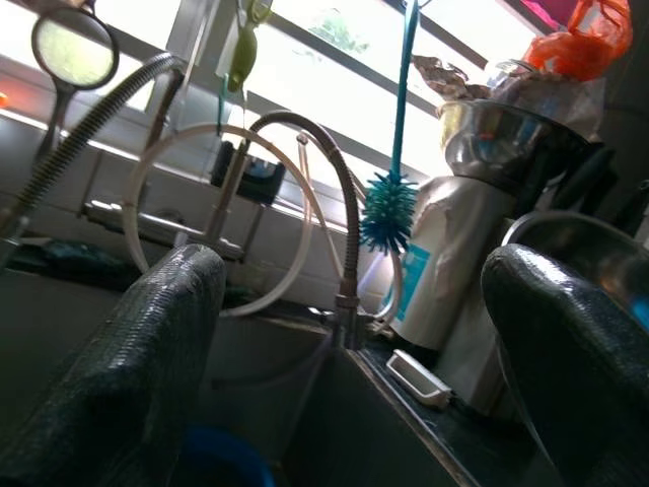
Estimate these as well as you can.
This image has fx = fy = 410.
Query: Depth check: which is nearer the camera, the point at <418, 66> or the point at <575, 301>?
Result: the point at <575, 301>
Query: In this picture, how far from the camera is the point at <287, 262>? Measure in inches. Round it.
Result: 22 inches
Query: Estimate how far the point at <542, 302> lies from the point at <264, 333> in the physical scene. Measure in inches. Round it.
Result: 19 inches
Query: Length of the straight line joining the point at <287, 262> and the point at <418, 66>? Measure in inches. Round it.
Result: 12 inches
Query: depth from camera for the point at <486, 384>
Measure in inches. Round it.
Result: 18 inches
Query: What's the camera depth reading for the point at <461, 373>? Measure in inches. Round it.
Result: 19 inches
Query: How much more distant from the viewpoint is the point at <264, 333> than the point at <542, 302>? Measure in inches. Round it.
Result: 18 inches
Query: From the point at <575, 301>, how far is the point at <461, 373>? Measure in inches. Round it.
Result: 18 inches
